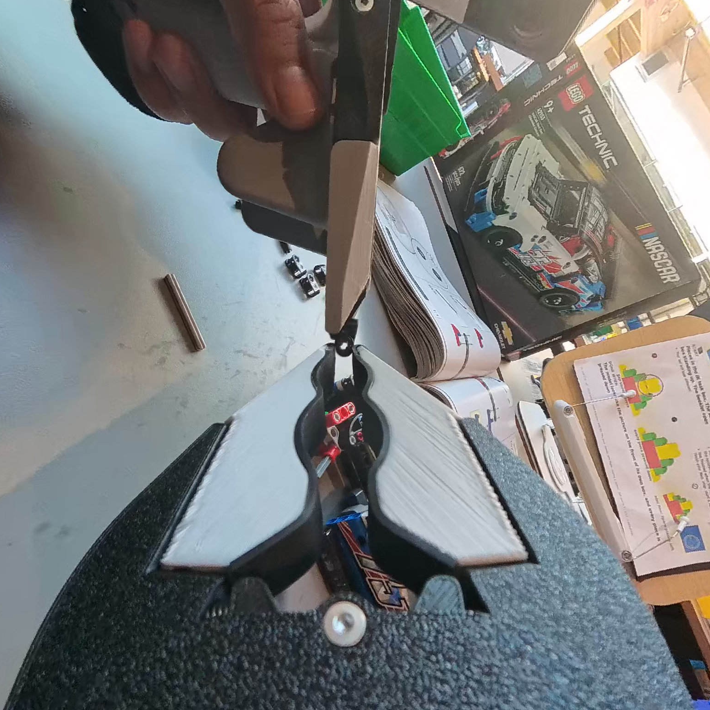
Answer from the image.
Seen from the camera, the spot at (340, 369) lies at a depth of 10.5 in.
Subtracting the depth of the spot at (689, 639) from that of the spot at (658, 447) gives -34.2 in.
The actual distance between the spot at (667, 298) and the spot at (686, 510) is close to 11.1 in.
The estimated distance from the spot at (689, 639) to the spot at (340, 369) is 78.8 in.
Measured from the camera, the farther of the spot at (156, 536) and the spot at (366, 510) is the spot at (366, 510).
